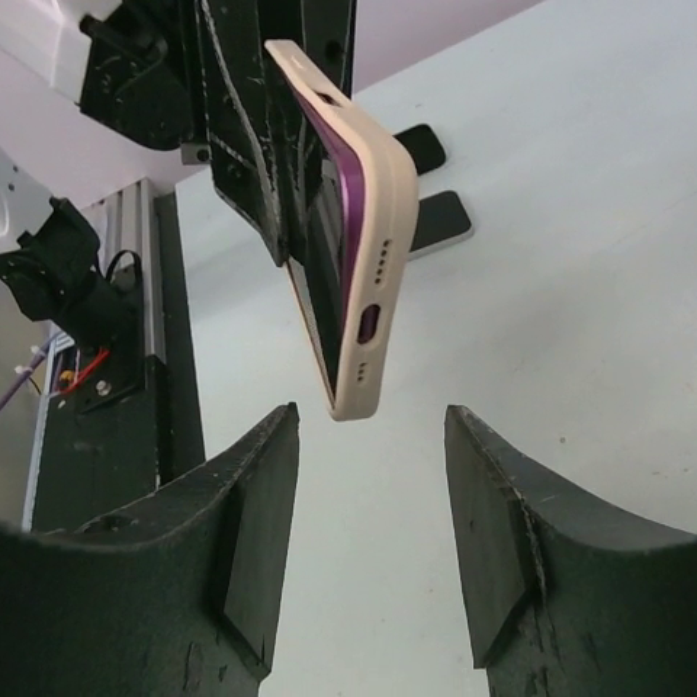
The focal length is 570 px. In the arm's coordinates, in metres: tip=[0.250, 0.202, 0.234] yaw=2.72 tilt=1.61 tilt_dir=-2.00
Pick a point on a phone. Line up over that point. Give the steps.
Phone: pixel (347, 262)
Where the gripper would land: (370, 415)
Offset right in the picture ≈ 0.007 m (measured parallel to the ground, though from here the point appears left of the landing spot)
Offset up in the picture ≈ 0.013 m
Picture right, in the arm's axes = (cos(yaw), sin(yaw)) = (cos(2.72), sin(2.72)) = (-0.912, 0.409)
Picture up, in the arm's axes = (-sin(yaw), cos(yaw)) = (-0.409, -0.912)
Move = offset right × picture right + offset up × picture up = 0.007 × (-0.912, 0.409) + 0.013 × (-0.409, -0.912) = (-0.012, -0.009) m
New position = tip + move = (0.250, 0.202) + (-0.012, -0.009) = (0.238, 0.193) m
Length of the move = √((-0.012)² + (-0.009)²) = 0.015 m
Lined up before the move (within 0.02 m)? 0.015 < 0.02, so yes
